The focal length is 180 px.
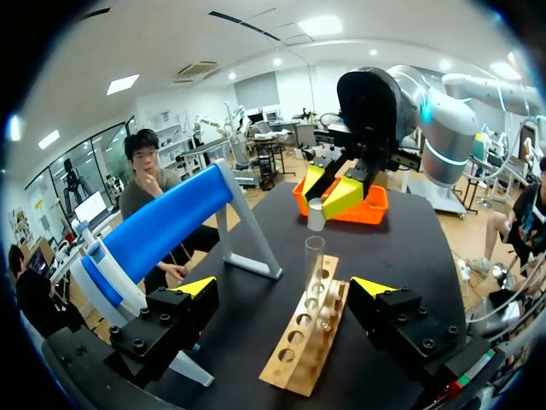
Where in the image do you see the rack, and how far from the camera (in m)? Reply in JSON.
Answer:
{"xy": [304, 342], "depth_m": 0.195}

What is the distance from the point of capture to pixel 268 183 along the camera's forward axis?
8.876 feet

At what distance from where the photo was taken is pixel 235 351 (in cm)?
25.4

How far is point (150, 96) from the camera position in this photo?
111.79 inches

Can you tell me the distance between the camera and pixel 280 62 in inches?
138.07

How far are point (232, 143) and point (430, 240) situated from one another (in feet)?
9.600

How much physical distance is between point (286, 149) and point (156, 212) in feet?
16.403

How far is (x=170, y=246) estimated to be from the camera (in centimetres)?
20.7

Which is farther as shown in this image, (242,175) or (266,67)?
(266,67)

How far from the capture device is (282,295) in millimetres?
358

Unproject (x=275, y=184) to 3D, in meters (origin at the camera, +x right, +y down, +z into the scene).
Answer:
(-0.099, -0.452, 2.778)

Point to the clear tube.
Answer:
[314, 266]

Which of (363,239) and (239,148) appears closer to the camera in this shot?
(363,239)

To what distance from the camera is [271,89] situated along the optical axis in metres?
4.730

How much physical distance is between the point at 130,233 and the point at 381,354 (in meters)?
0.419

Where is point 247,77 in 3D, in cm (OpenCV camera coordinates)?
(-109.2, -440.6, 458.5)

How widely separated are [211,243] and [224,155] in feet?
12.480

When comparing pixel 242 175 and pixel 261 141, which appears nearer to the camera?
pixel 261 141

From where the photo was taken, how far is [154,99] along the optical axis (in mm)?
2985
